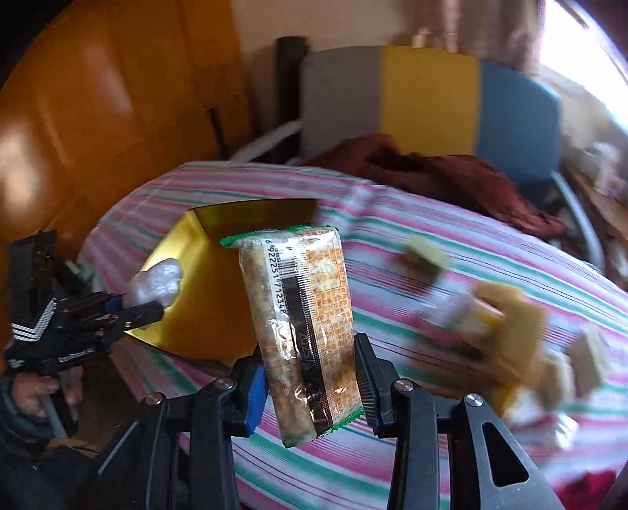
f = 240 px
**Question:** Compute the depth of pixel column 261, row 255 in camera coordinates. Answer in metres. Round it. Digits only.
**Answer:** 0.09

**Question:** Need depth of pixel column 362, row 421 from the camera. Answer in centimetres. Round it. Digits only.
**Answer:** 20

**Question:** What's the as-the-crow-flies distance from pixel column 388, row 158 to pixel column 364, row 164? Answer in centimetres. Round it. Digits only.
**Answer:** 7

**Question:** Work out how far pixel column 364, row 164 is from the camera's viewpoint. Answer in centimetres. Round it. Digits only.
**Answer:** 56

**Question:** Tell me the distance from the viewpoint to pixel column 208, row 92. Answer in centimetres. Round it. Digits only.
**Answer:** 92

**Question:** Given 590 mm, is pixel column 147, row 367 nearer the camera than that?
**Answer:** Yep

